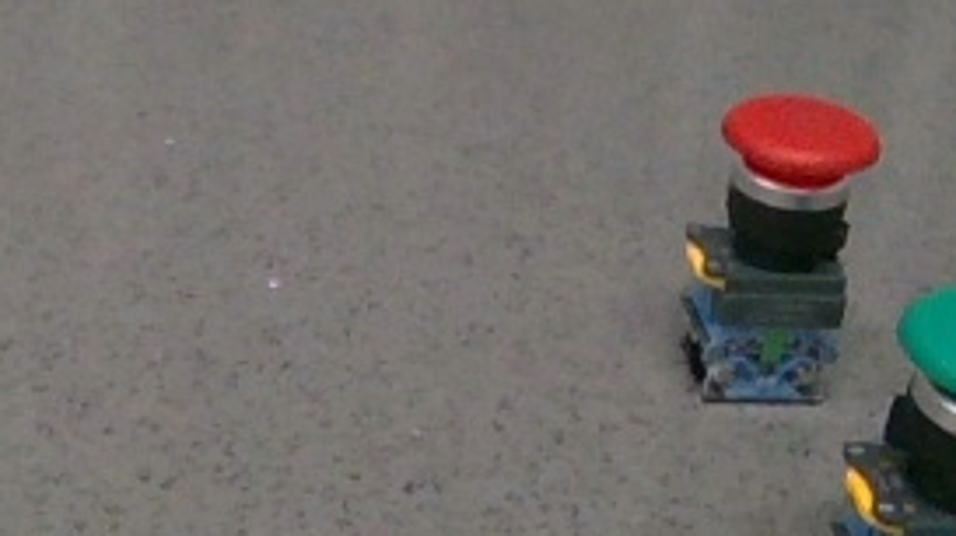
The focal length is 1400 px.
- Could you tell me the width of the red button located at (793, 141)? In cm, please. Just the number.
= 3.5
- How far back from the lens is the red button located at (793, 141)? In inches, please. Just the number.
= 13.5
